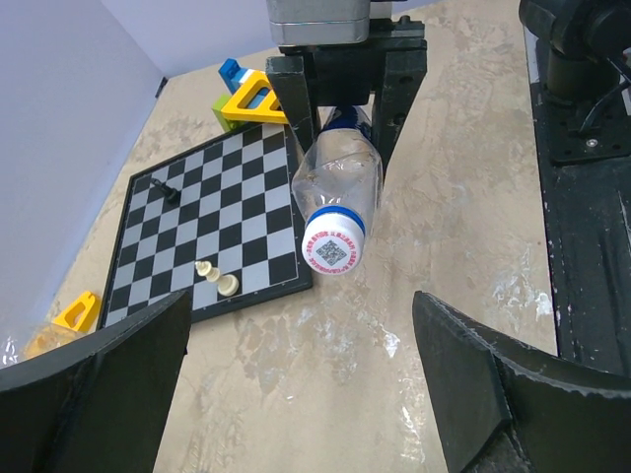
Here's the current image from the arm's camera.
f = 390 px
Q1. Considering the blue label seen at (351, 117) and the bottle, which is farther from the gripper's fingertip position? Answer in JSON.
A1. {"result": "blue label"}

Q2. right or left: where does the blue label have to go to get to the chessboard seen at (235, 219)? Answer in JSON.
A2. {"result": "left"}

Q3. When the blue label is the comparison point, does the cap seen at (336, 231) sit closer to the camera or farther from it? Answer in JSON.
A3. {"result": "closer"}

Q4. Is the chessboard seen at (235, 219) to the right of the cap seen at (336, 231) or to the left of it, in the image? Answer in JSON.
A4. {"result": "left"}

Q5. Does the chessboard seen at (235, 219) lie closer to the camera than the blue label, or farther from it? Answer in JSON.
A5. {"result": "farther"}

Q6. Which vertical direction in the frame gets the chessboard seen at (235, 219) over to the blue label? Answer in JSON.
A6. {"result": "up"}

